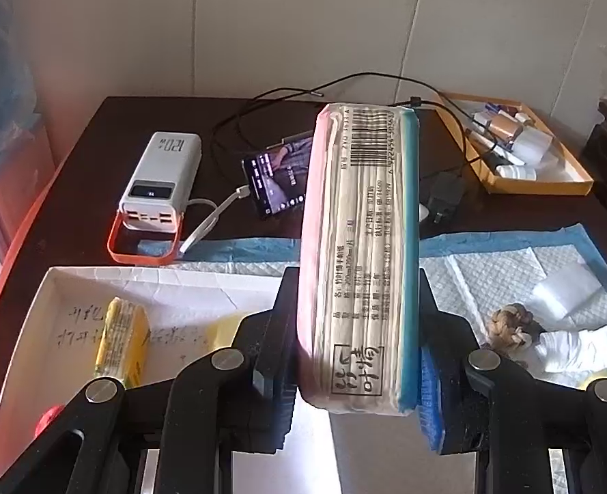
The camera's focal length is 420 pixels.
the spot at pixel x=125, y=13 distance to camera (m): 0.615
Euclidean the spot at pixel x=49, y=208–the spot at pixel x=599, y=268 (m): 0.720
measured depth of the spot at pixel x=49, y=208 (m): 0.462
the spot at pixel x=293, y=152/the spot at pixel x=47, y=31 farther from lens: spot at pixel x=47, y=31
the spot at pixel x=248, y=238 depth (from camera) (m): 0.467
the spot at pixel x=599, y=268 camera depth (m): 0.467
